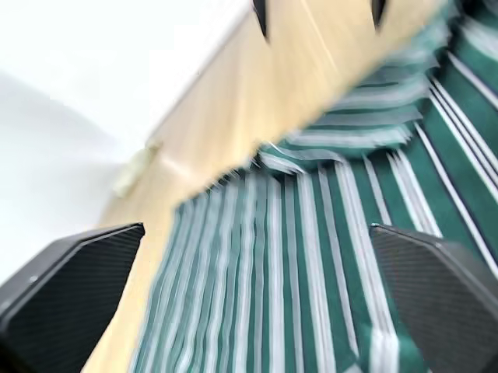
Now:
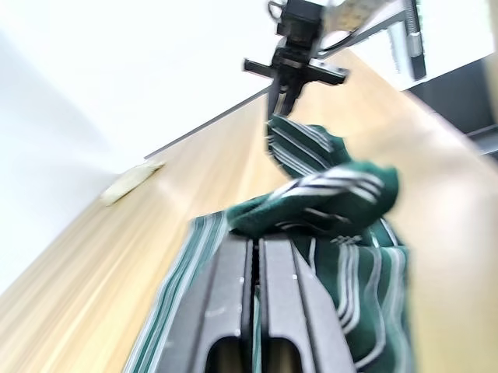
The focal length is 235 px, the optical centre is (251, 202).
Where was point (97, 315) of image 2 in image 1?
[126, 310]
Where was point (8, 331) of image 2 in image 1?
hidden
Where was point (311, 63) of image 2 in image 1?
out of view
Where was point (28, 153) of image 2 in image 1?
[31, 166]
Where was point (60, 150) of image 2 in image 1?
[60, 155]
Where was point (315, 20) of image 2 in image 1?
out of view
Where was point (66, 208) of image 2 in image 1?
[86, 210]
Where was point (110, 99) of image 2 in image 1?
[91, 87]
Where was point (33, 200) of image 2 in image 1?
[52, 210]
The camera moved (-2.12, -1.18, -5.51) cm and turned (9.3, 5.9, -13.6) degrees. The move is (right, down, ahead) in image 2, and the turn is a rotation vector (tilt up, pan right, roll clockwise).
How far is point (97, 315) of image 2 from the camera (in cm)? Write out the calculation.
In image 1: (126, 310)
Lens distortion: small
Corrected for the turn = (126, 310) rotated by (-9.3, -5.9, 13.6) degrees = (49, 328)
Shift in x = 49 - 97 = -48 px
Pixels from centre = 49 - 251 = -202 px
Depth = (focal length * move right - pixels from centre * move ahead) / shift = (235 * (-2.12) - (-202) * (-5.51)) / (-48) = (-498.2 - 1113.02) / (-48) = -1611.22 / (-48) = 33.6 cm
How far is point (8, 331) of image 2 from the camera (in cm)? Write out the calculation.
In image 1: hidden, so can't triangulate
Depth by eye ≈ 41.8 cm
